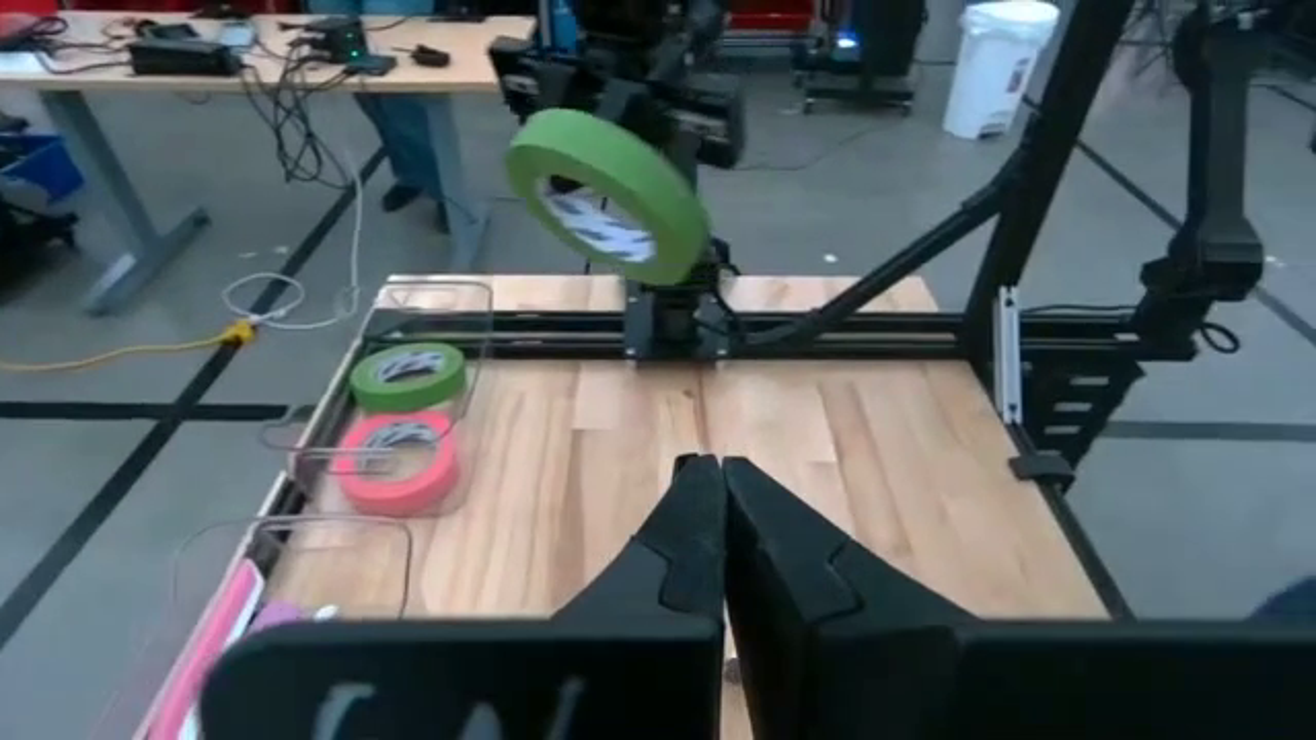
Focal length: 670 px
Q1. Do you know how wide the pink roll @ 381,496 is, in mm? A rough figure will do.
A1. It measures about 124 mm.

Q2. Can you tell how far the pink roll @ 381,496 is from the camera, in mm? A rough figure will do.
A2. Depth: 616 mm.

